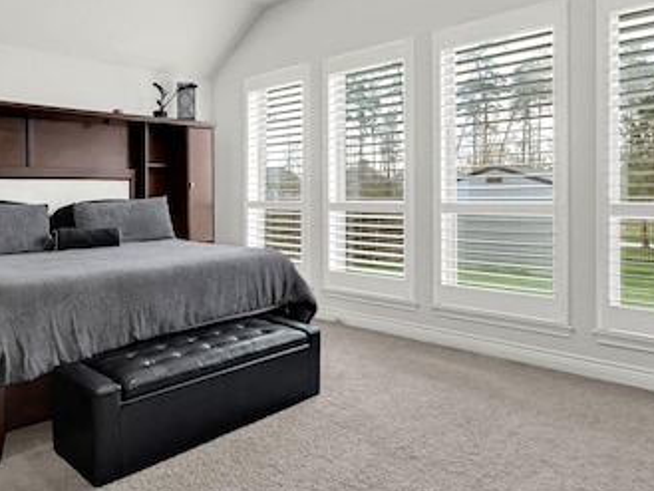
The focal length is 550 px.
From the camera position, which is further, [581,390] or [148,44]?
[148,44]

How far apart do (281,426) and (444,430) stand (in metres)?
0.80

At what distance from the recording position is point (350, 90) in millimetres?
4819

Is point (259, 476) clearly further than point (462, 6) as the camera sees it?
No

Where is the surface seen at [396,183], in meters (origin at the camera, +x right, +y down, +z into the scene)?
(0.55, -0.52, 4.59)

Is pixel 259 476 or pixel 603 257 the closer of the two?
pixel 259 476

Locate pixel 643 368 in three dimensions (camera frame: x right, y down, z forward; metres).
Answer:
(1.83, 0.70, 3.57)

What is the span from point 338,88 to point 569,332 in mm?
2655

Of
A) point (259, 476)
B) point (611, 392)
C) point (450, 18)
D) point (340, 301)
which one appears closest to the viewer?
point (259, 476)

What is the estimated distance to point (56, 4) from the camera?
4184mm

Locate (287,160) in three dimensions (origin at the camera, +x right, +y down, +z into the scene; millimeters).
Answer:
(-410, -852, 5385)

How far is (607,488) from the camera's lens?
7.94 feet

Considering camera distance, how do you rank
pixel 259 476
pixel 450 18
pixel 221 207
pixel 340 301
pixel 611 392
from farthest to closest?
1. pixel 221 207
2. pixel 340 301
3. pixel 450 18
4. pixel 611 392
5. pixel 259 476

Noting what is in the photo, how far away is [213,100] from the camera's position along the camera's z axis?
602cm

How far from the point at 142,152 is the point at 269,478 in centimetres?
377

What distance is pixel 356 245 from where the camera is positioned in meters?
4.90

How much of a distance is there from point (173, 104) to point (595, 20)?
12.7 feet

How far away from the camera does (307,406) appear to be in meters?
3.11

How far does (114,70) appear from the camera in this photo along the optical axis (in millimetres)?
5127

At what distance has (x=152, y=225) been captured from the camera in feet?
14.8

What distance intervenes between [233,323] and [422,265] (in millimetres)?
1862

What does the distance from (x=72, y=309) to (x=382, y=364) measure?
6.98 feet

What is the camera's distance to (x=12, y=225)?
3.74 metres
